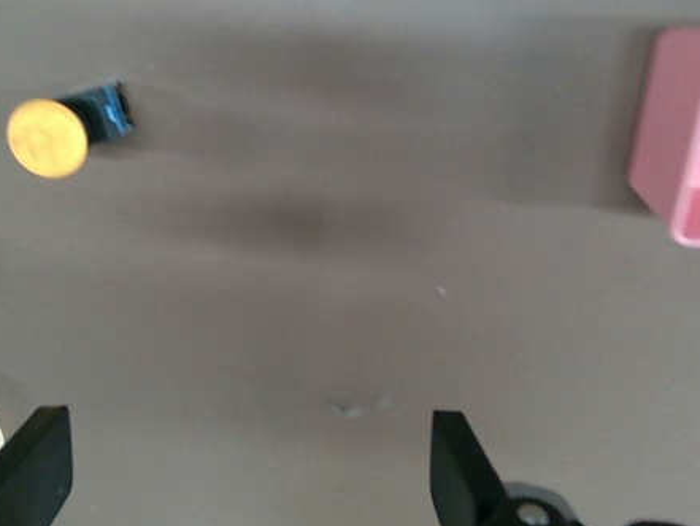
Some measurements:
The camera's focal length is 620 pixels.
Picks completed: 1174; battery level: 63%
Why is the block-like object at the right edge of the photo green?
It isn't green; the block-like object at the right edge is pink.

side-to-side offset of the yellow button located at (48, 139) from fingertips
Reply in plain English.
Roughly 110 millimetres to the left for the yellow button located at (48, 139).

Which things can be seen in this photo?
In view are a small blue object with a round yellow top, part of a pink block-like object, and black gripper fingers on a greyish surface.

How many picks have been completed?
1174 picks have been completed.

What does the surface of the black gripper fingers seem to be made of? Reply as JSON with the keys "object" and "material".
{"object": "black gripper fingers", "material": "plastic"}

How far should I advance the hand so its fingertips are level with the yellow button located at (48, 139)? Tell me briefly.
146 millimetres from the fingertips.

